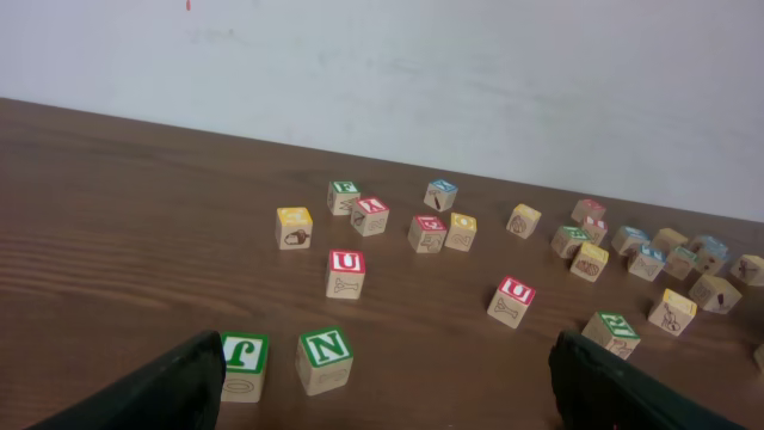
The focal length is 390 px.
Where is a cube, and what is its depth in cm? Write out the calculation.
Position in the image: (513, 296)
Edge pixels: (500, 320), (520, 283)
Apparent size = sqrt((520 - 500)^2 + (320 - 283)^2) = 42 px
Actual size: about 3.9 cm
Distance from the camera = focal length * actual size / apparent size = 390 * 3.9 / 42 = 36.2 cm
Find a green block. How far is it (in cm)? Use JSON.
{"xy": [245, 345], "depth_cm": 24.7}
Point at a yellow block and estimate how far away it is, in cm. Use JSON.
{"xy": [462, 221], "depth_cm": 44.4}
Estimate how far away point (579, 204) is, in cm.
57.9
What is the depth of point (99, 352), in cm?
25.4
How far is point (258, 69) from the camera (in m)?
0.542
